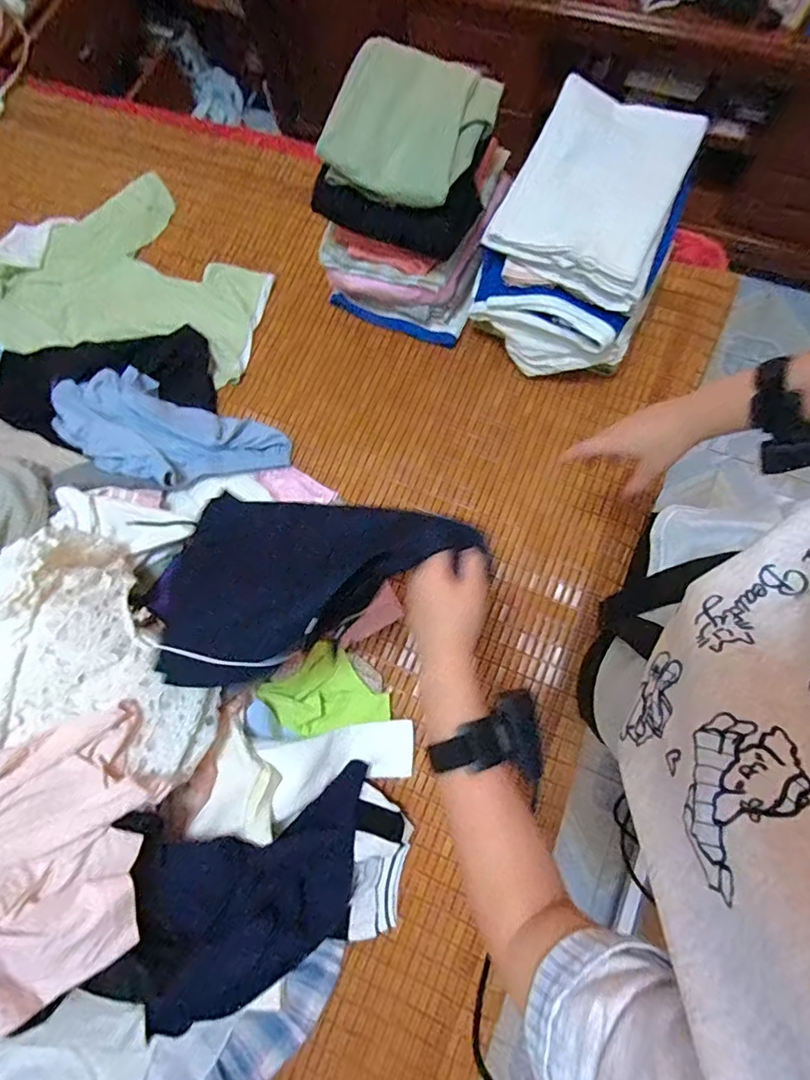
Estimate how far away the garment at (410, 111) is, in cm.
69.6
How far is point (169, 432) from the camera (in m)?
0.770
